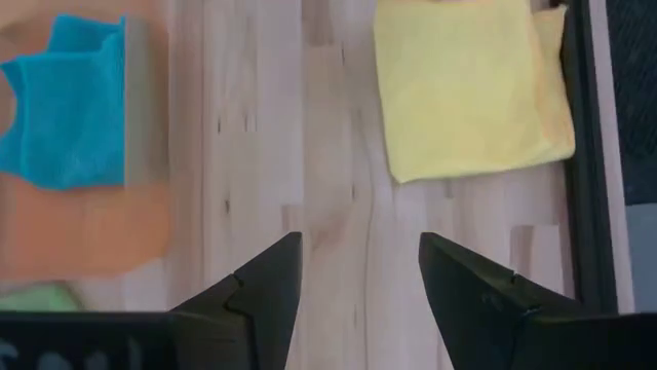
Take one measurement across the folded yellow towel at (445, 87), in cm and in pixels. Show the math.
Actual size: about 15.7 cm
Opposite edges: (379, 92), (563, 80)
Apparent size = sqrt((563 - 379)^2 + (92 - 80)^2) = 184 px
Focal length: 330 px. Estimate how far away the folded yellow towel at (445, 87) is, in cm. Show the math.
Depth = focal length * actual size / apparent size = 330 * 15.7 / 184 = 28.2 cm
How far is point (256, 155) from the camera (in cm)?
31.2
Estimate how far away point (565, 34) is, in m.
0.283
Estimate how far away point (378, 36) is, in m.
0.296
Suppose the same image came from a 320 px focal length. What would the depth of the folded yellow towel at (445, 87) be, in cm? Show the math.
Depth = focal length * actual size / apparent size = 320 * 15.7 / 184 = 27.3 cm
